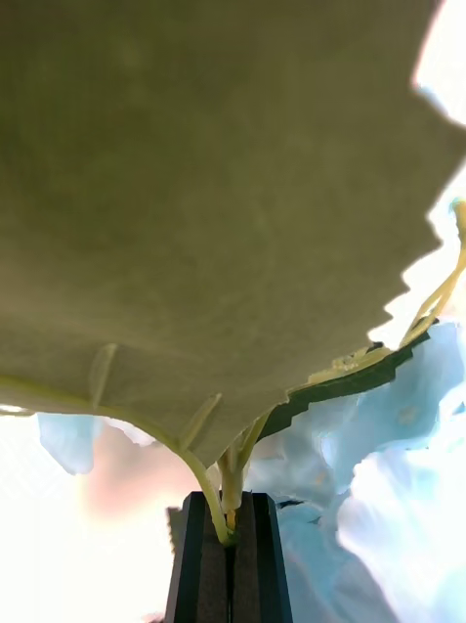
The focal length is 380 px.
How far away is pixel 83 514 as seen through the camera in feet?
0.465

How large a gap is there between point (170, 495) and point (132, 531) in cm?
1.9

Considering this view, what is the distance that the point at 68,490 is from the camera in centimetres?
14.3

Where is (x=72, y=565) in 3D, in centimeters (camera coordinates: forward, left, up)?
(13.8, 5.9, -9.3)

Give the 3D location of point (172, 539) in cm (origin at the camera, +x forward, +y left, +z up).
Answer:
(14.3, 2.3, -8.6)

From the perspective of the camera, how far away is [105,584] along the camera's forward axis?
138 mm

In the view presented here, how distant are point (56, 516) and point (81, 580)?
2.4 cm

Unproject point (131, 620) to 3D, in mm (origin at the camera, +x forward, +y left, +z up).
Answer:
(136, 37, -112)

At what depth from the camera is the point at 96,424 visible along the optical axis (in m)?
0.149

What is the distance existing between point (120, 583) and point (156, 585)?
1.3 centimetres

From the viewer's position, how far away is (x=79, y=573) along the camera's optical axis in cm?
13.8

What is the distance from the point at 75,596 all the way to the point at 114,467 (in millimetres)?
45

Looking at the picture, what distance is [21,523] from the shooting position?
13.9 cm

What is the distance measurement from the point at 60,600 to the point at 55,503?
1.29 inches

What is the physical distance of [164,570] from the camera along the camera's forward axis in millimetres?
141

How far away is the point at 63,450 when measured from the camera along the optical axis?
146mm

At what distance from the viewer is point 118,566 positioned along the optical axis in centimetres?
14.0

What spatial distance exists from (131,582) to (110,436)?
5.3cm
